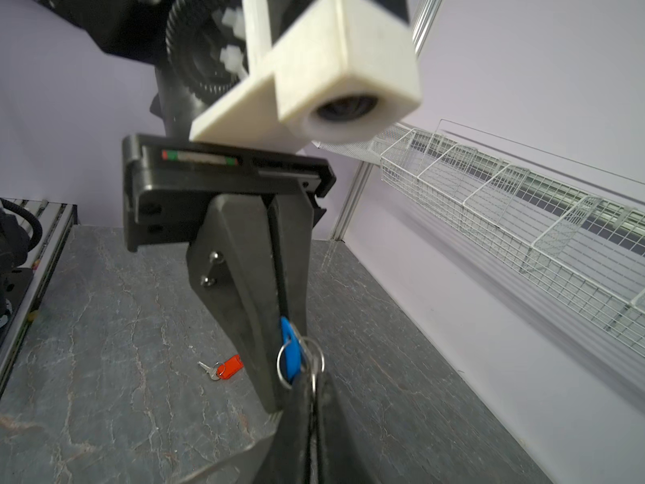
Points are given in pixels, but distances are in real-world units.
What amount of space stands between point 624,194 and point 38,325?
0.860m

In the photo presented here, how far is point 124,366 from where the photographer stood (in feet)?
1.172

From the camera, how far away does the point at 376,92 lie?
0.064 m

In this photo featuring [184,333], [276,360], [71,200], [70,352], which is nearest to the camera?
[276,360]

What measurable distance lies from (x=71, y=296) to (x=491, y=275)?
2.517ft

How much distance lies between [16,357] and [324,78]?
1.659ft

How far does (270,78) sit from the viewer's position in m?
0.074

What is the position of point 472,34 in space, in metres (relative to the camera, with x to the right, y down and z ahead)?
(0.342, -0.448, 0.623)

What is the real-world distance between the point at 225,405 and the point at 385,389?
272 millimetres

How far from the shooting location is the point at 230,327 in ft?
0.423

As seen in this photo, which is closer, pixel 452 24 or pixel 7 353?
pixel 7 353

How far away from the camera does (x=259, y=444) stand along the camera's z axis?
1.117ft

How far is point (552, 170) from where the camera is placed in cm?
49.0

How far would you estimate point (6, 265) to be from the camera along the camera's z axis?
28.9 cm

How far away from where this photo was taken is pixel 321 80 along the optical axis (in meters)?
0.060

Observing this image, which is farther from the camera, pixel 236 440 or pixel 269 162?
pixel 236 440

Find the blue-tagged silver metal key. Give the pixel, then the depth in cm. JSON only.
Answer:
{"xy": [290, 354], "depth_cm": 10.8}

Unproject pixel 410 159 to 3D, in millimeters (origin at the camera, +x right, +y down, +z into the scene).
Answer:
(235, -209, 734)
